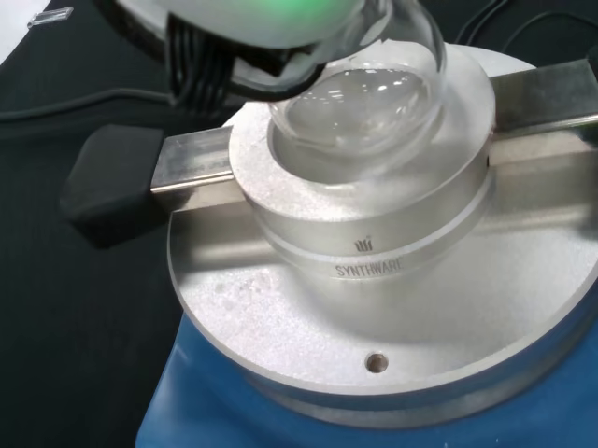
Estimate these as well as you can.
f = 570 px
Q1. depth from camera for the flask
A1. Around 6.1 inches.

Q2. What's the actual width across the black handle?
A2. Around 1.1 inches.

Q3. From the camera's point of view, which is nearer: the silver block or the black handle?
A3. The silver block.

